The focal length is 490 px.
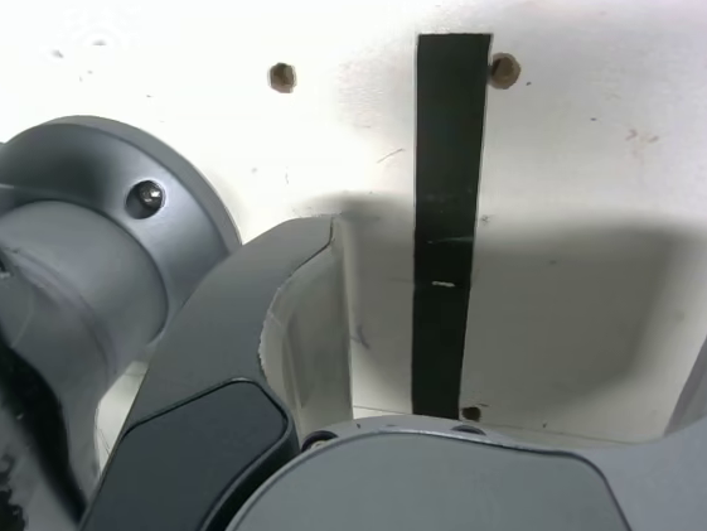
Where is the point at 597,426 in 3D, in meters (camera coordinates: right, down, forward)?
(0.097, 0.064, 0.197)

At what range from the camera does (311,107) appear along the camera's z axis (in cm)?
15.2

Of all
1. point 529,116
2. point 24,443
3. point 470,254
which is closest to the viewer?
point 24,443

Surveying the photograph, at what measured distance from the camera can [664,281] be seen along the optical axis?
16.0 centimetres

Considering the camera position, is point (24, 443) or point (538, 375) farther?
point (538, 375)

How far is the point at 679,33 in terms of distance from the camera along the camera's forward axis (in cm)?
12.5

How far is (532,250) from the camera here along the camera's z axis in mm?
163

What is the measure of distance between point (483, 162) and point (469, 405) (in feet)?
0.34

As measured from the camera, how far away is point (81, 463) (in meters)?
0.14

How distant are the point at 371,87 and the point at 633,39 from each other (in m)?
0.07

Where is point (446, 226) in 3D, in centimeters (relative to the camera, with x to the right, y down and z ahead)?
(3.1, -1.3, 16.4)

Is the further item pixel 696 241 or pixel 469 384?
pixel 469 384

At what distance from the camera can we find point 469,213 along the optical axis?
0.16 metres

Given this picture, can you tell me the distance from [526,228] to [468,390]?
75 mm

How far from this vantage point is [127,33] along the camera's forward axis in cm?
15.1

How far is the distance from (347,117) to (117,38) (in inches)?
3.04

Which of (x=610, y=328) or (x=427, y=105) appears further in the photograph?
(x=610, y=328)

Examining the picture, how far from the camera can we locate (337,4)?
136mm

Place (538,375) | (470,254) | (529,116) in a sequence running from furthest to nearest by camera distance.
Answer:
(538,375)
(470,254)
(529,116)

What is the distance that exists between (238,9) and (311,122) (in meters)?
0.04

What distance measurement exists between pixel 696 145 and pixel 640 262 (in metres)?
0.04

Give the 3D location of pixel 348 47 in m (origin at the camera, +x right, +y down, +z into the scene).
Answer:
(-0.001, -0.062, 0.141)

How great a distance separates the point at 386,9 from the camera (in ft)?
0.44
